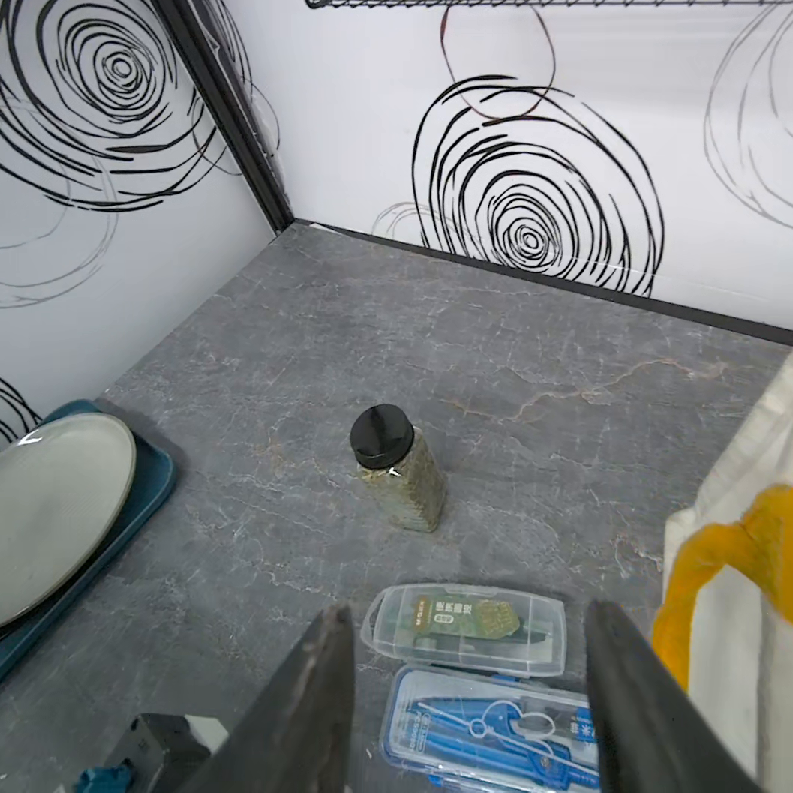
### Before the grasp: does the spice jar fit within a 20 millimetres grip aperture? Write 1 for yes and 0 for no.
0

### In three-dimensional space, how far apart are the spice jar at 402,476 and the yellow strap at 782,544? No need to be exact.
239 millimetres

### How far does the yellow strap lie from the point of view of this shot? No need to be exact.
154 millimetres

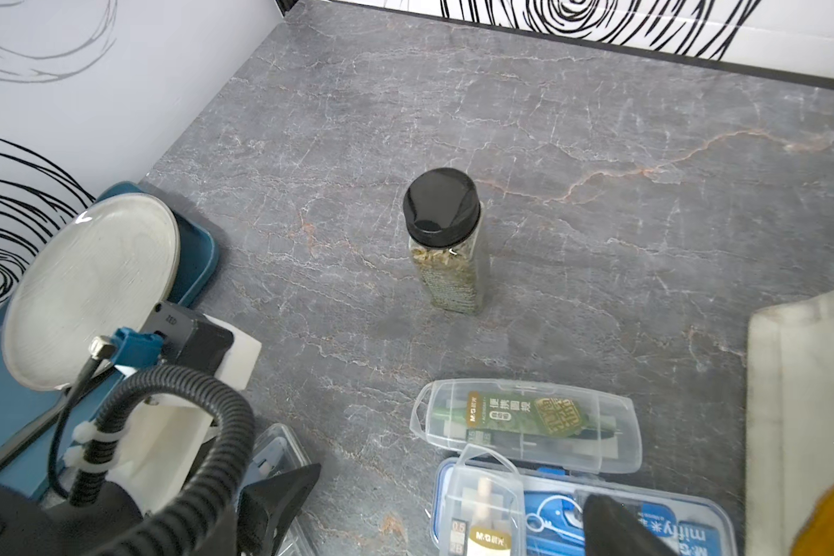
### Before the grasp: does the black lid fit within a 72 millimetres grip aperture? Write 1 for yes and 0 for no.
1

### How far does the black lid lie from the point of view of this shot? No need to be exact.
195 millimetres

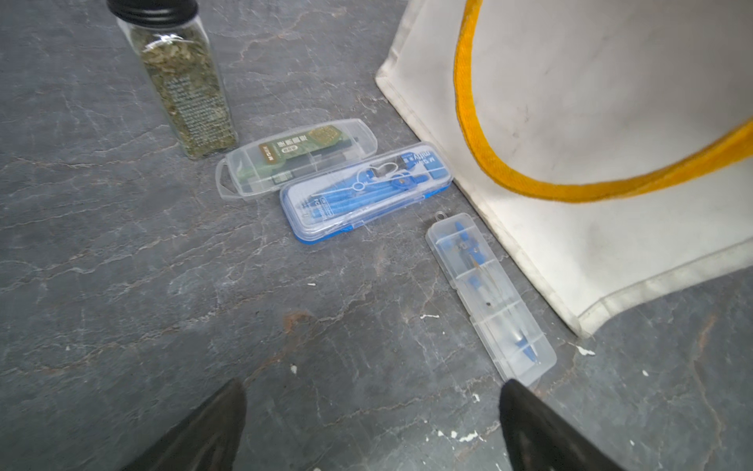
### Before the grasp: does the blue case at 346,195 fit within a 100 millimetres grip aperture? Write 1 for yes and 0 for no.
1

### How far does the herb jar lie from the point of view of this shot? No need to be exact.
141 millimetres

